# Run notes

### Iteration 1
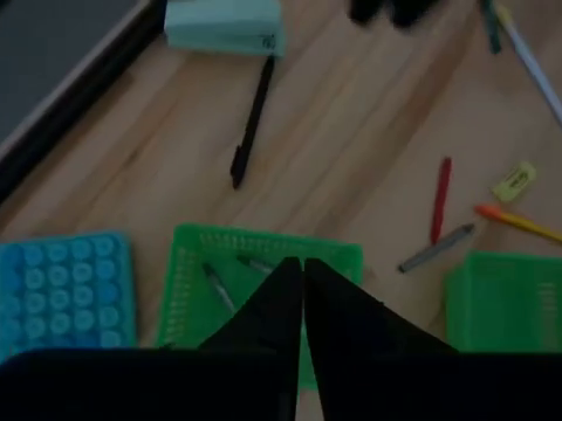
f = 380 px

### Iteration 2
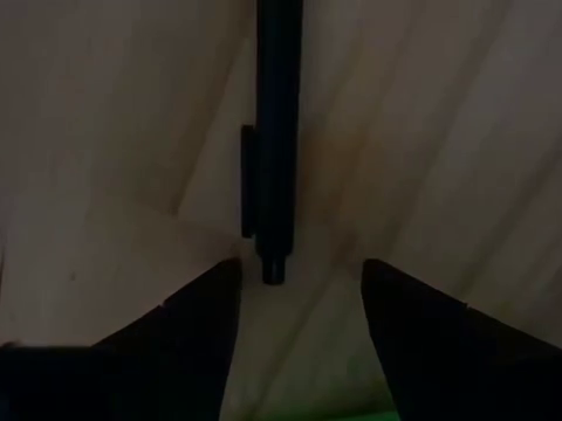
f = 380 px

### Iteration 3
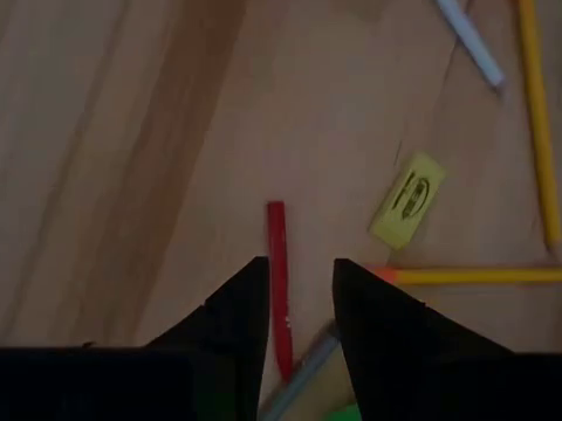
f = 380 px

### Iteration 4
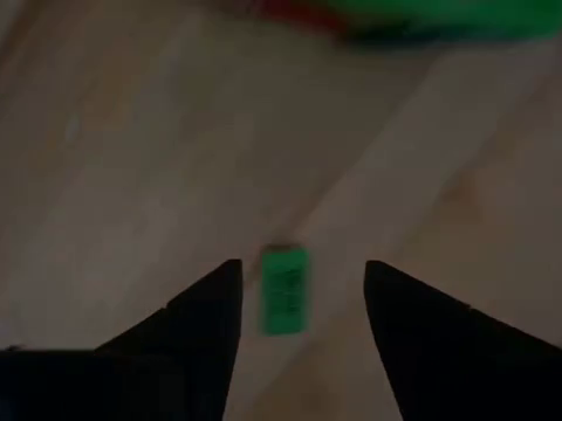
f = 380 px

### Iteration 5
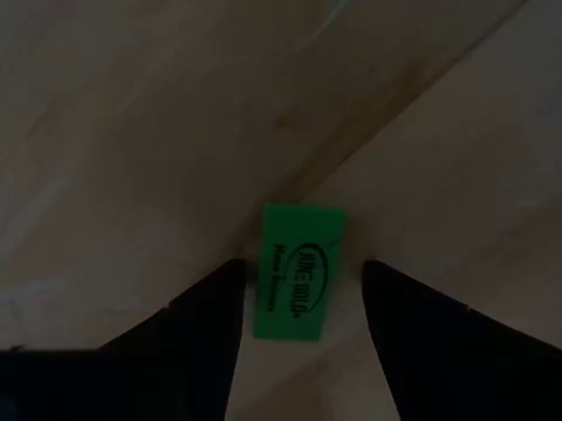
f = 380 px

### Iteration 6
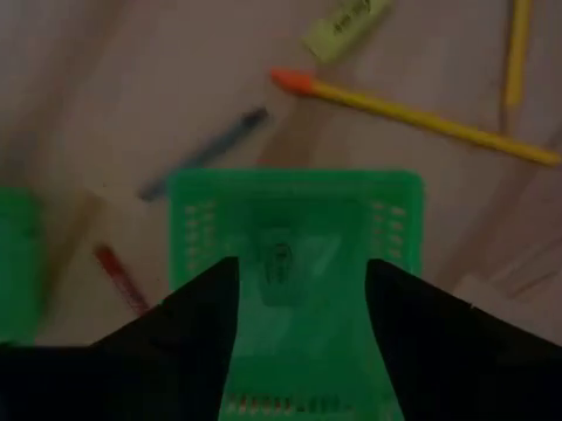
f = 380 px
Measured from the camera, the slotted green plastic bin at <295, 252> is 228 millimetres away.
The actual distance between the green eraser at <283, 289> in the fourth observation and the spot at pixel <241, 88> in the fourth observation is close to 100 millimetres.
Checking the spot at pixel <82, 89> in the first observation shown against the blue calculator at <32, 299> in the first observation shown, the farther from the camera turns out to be the spot at pixel <82, 89> in the first observation shown.
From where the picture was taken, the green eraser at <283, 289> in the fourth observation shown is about 194 millimetres away.
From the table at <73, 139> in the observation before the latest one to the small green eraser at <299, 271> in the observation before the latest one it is 69 millimetres.
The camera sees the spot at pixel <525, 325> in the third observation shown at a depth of 229 millimetres.
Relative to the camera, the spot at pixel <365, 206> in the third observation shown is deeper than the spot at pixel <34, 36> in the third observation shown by 44 millimetres.
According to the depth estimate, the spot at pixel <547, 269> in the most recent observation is 231 millimetres from the camera.
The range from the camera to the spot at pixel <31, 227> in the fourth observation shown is 161 millimetres.
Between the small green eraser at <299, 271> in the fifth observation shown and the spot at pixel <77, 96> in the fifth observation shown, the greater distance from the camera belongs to the small green eraser at <299, 271> in the fifth observation shown.
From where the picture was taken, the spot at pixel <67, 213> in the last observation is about 228 millimetres away.
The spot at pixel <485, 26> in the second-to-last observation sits 85 millimetres from the camera.
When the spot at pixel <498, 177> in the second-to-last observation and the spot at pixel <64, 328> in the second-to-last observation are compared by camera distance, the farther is the spot at pixel <64, 328> in the second-to-last observation.
